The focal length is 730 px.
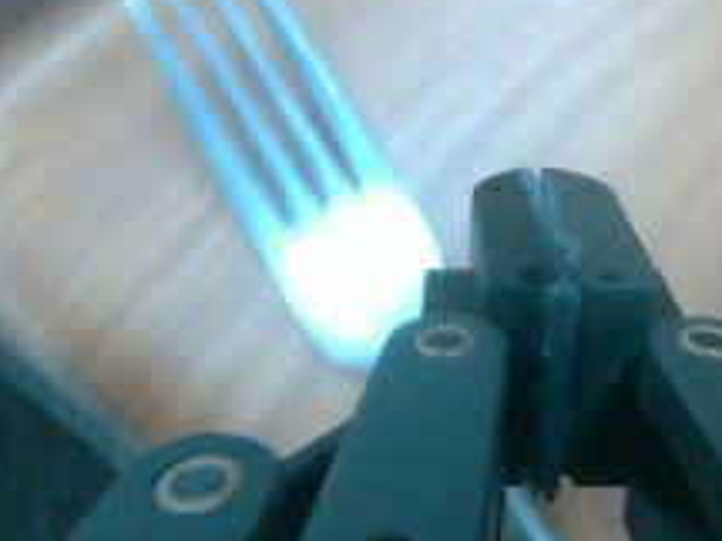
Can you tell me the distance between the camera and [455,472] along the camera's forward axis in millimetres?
60

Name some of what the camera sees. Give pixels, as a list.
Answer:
- fork [283, 152]

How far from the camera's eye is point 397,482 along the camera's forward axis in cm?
6.0

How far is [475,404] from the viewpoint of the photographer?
0.068 metres

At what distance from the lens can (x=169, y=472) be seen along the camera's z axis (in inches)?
2.71

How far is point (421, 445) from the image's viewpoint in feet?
0.209

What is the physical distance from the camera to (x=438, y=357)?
76 millimetres

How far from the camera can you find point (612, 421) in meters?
0.082

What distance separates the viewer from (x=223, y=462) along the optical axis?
69 mm
